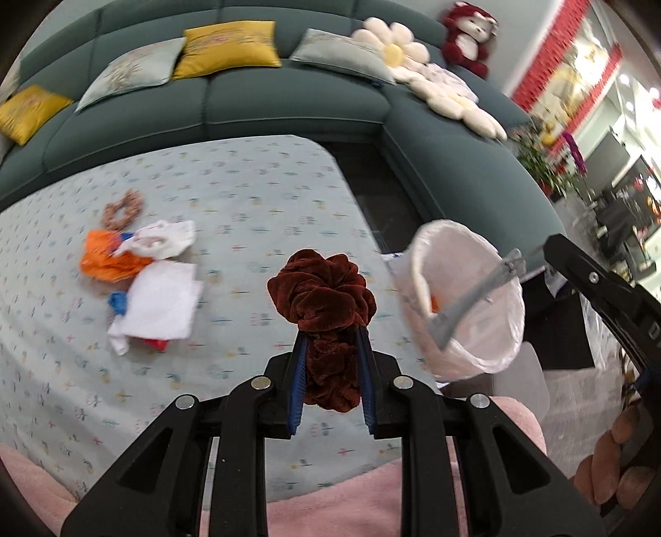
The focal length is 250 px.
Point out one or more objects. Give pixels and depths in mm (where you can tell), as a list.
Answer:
- blue patterned tablecloth (248, 198): 365 mm
- orange wrapper (108, 256)
- dark red velvet scrunchie (322, 289): 115 mm
- teal corner sofa (289, 99): 730 mm
- pinkish scrunchie (124, 211): 286 mm

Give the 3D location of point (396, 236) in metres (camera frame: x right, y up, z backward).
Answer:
(0.267, 0.133, -1.016)

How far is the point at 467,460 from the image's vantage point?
5.3 centimetres

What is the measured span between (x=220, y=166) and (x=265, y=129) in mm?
497

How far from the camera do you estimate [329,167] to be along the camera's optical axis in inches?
17.57

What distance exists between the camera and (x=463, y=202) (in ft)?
2.129

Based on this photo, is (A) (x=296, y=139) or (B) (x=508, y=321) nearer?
(B) (x=508, y=321)

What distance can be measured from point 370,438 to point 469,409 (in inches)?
8.86

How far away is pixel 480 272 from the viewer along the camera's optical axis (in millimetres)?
450

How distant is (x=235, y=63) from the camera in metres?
0.686

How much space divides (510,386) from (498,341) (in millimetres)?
293

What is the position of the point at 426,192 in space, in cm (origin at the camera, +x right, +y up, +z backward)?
(30.8, 24.5, -75.4)

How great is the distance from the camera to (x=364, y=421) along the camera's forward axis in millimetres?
245

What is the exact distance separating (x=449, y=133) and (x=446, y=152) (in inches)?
5.58

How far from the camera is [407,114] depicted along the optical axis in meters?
0.830

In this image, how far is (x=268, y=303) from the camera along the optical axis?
29.1cm

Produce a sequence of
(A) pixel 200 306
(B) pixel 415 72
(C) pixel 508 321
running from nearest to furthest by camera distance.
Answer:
1. (A) pixel 200 306
2. (C) pixel 508 321
3. (B) pixel 415 72

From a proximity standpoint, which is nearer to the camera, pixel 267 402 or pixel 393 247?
pixel 267 402
